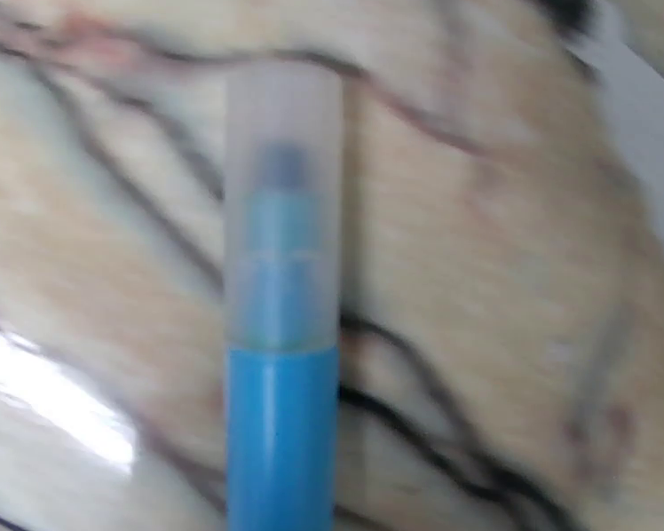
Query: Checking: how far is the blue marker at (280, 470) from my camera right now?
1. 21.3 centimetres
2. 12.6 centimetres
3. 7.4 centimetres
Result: 3
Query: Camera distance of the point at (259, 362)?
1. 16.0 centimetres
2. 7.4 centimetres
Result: 2
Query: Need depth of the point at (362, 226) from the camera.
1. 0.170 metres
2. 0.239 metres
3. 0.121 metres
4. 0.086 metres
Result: 4
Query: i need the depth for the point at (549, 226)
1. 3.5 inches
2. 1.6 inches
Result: 1
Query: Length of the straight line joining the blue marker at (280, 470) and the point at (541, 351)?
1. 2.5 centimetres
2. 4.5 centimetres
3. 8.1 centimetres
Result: 2
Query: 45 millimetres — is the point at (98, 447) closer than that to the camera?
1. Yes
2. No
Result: 2
